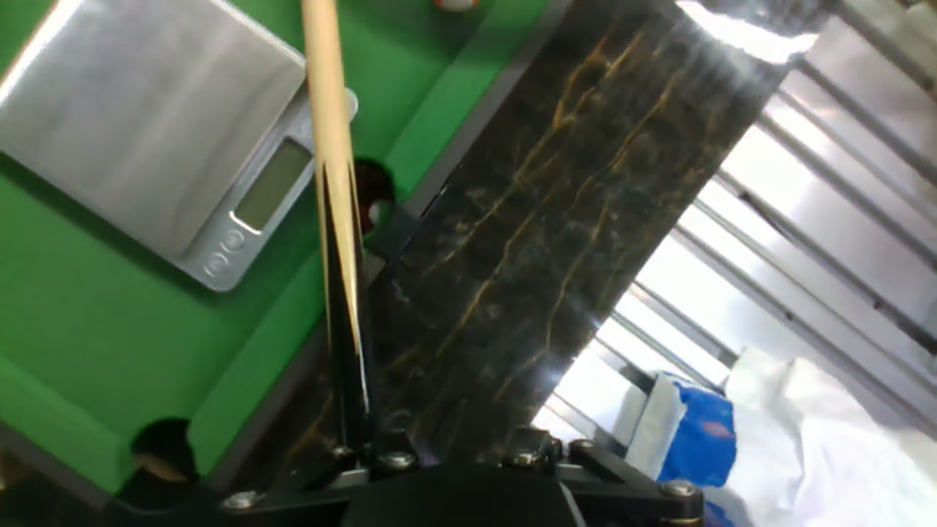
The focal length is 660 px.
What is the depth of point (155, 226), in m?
0.283
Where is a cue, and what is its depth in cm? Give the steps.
Location: (340, 220)
Endpoints: (320, 226), (358, 223)
Size in pixels = √((358 - 320)² + (226 - 223)²) = 38 px
True size ≈ 1.5 cm
Depth = focal length · true size / size in pixels = 660 · 1.5 / 38 = 26.1 cm
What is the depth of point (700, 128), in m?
0.372
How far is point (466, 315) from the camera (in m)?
0.362
